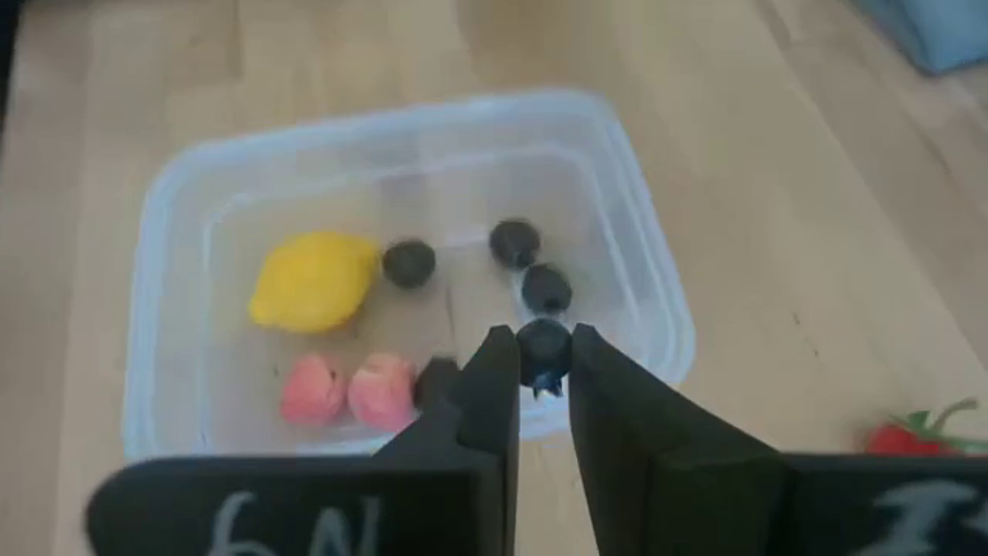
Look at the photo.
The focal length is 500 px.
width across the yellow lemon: 4.8 cm.
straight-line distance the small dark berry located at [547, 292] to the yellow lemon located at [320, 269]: 10.8 cm.
